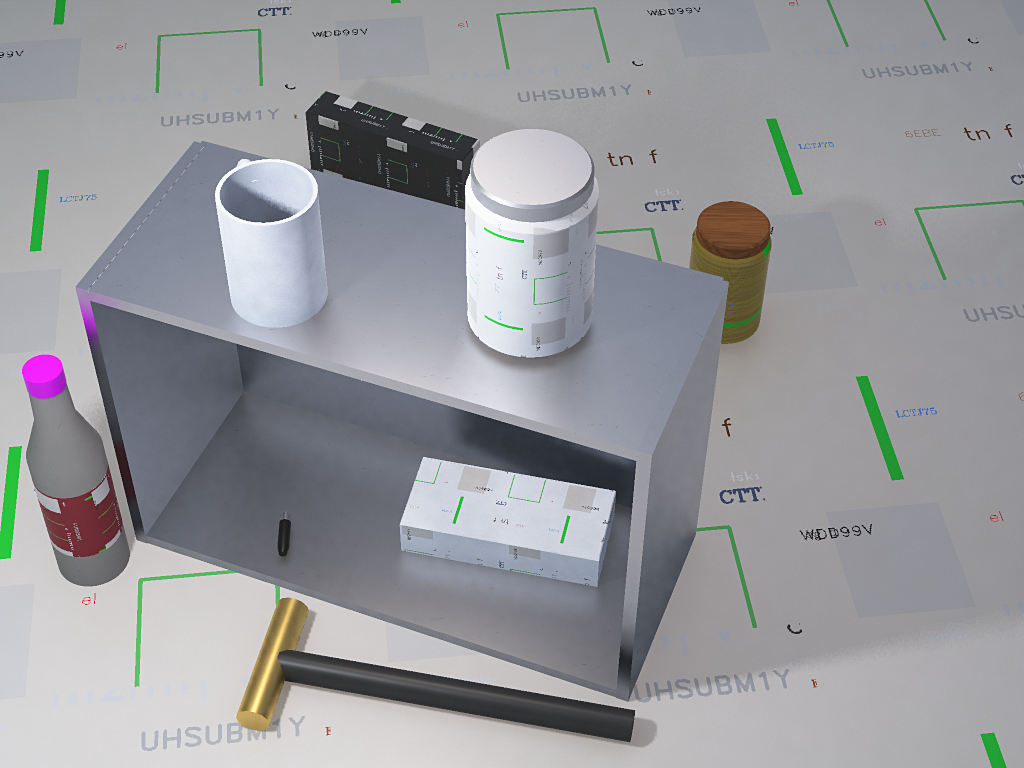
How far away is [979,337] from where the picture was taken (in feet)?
5.470

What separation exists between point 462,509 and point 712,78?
70.8cm

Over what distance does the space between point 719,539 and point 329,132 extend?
58.3cm

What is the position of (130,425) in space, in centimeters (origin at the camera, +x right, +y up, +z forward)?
(-30.5, -3.3, 140.1)

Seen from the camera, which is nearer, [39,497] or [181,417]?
[39,497]

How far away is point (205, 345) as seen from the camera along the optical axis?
4.903ft

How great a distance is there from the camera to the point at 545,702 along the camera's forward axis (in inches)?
53.34

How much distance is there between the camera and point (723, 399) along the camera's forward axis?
1.610m

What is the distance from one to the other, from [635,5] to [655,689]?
94.1 cm

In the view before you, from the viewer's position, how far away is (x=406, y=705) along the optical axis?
4.534ft

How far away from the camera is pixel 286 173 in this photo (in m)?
1.232

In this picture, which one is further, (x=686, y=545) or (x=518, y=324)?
(x=686, y=545)

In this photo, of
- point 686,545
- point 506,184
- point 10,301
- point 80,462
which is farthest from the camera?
point 10,301

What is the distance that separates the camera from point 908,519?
1.514 m

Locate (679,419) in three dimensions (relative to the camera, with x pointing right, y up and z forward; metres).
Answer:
(0.119, -0.025, 1.240)

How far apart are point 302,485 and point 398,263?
11.94 inches

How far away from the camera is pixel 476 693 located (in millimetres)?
1360
